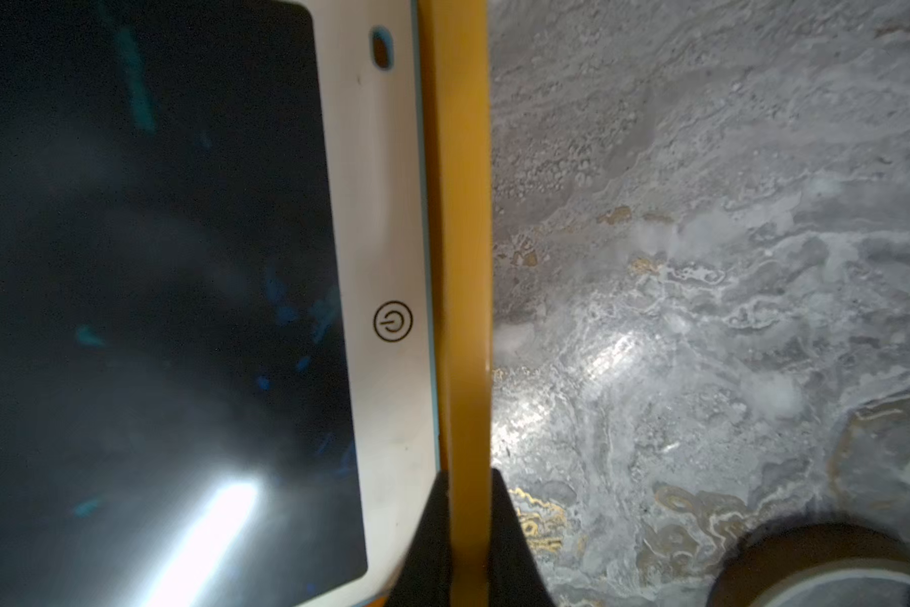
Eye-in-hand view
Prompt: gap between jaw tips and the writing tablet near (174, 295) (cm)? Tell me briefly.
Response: 9.4 cm from the fingertips.

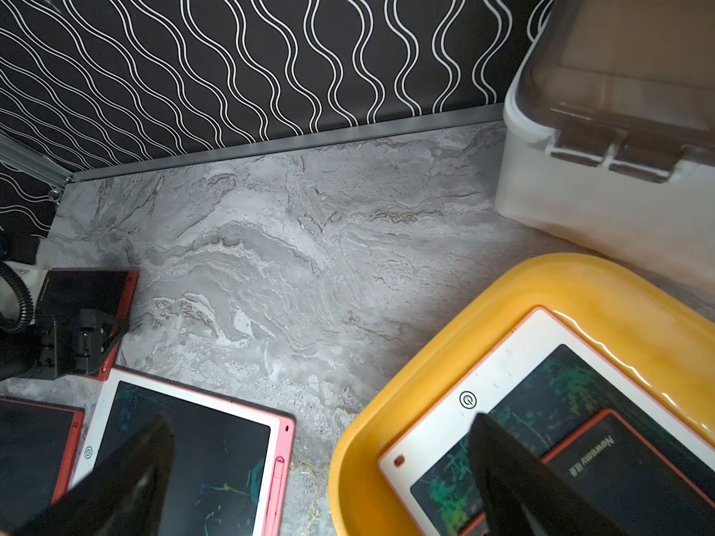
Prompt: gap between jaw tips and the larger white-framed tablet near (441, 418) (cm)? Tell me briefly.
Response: 20.2 cm from the fingertips.

